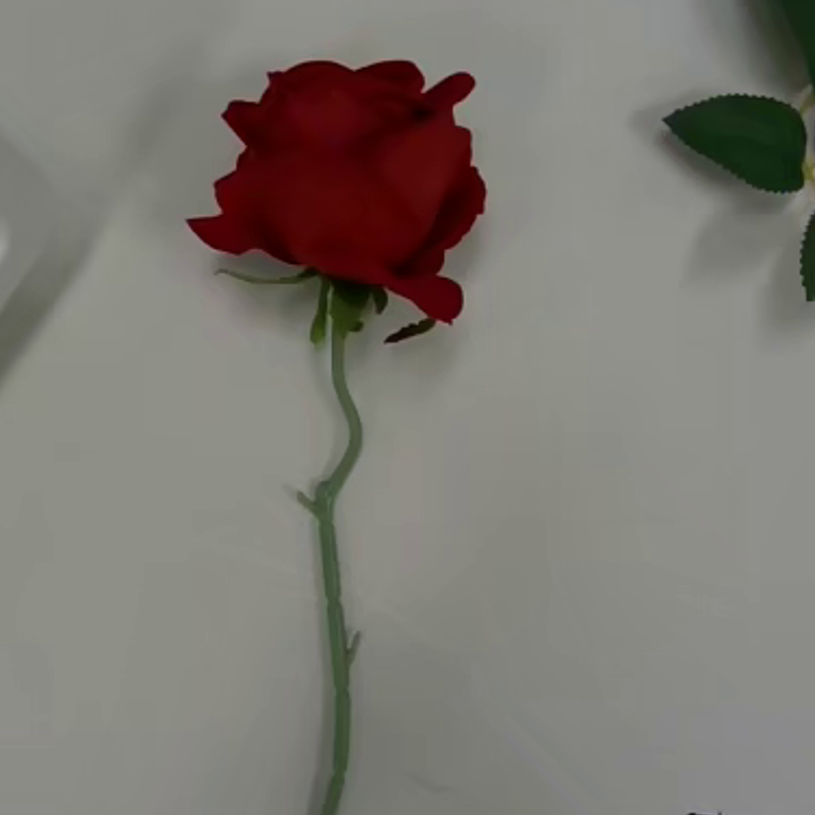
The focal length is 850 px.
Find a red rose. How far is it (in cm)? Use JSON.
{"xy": [378, 174], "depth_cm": 24.5}
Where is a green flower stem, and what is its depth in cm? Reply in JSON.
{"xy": [324, 501], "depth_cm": 30.9}
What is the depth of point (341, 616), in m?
0.315
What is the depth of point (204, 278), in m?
0.299
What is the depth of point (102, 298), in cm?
29.7
